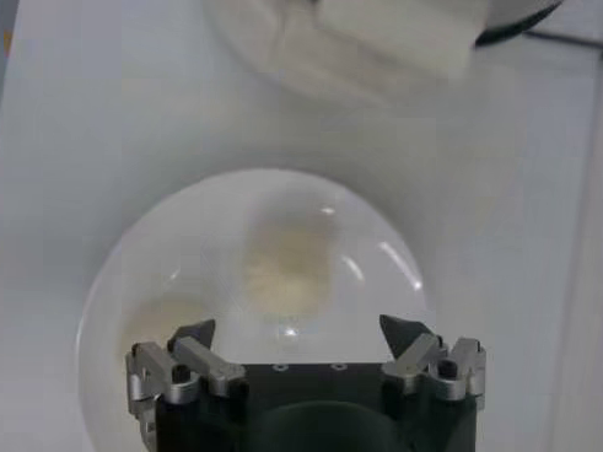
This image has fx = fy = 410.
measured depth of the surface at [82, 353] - 30.5 centimetres.
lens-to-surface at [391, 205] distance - 41.0 centimetres.
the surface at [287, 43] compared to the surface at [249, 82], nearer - The surface at [287, 43].
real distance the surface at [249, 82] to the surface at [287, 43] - 13.7 centimetres.
